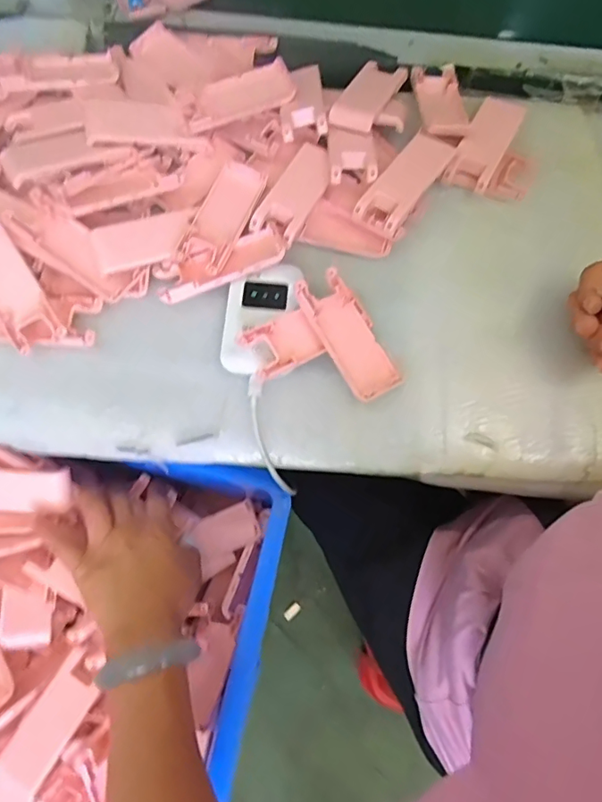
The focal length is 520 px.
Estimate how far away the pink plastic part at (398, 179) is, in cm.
43.0
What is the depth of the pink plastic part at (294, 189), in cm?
43.1
